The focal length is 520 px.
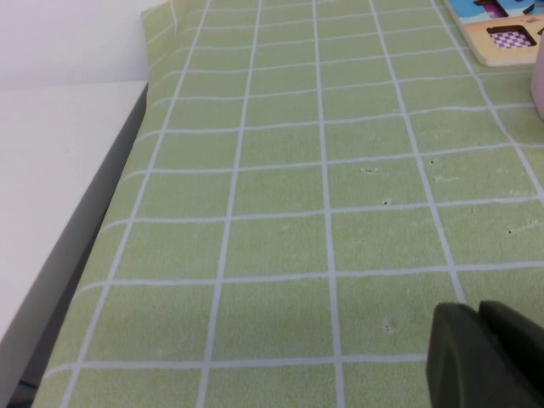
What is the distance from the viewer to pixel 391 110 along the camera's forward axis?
31.9 centimetres

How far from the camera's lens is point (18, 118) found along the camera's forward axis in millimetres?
448

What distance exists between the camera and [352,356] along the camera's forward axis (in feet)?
0.649

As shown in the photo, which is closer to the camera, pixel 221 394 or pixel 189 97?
pixel 221 394

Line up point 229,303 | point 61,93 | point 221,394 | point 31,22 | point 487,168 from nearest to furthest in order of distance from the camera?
point 221,394 < point 229,303 < point 487,168 < point 61,93 < point 31,22

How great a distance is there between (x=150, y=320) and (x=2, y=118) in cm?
31.8

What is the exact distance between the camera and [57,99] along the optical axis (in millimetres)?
469

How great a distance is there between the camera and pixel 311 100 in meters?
0.340

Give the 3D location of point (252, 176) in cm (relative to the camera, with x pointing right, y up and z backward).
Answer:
(-1.2, 1.8, -28.8)

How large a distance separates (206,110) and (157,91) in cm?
5.4

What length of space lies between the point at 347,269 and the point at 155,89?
225 mm

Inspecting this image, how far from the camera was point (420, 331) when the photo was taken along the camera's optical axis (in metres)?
0.202

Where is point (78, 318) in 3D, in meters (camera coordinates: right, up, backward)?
(-0.085, -0.048, -0.227)

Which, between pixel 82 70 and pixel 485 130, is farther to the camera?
pixel 82 70

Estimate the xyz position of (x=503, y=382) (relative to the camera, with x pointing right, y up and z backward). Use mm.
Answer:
(35, -26, -78)

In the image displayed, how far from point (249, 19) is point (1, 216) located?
0.856 feet

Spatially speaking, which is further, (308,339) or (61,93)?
(61,93)

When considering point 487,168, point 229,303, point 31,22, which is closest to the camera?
point 229,303

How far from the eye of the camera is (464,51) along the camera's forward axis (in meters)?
0.362

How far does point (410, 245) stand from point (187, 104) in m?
0.192

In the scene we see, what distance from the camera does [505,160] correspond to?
0.889 feet

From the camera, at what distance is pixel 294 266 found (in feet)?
0.771

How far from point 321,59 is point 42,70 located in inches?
15.33
